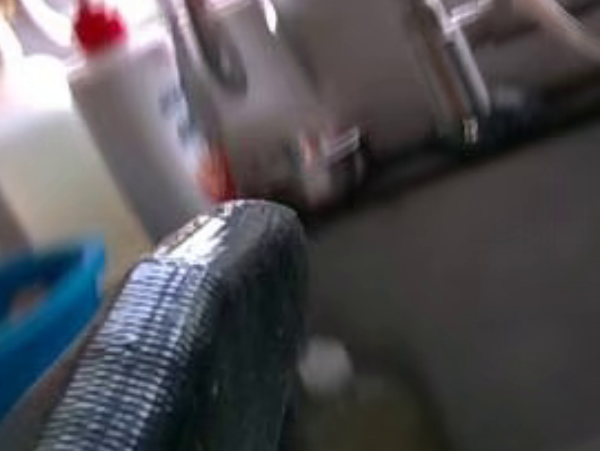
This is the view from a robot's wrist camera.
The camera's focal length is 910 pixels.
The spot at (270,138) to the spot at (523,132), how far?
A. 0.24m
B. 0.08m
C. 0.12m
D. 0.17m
D. 0.17m

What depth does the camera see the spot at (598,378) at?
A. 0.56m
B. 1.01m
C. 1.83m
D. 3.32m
A. 0.56m

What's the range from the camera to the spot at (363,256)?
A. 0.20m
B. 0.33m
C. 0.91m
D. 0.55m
D. 0.55m

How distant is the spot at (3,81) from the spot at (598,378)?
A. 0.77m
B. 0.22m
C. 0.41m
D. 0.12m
C. 0.41m

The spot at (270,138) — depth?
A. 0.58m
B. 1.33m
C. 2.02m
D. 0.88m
A. 0.58m

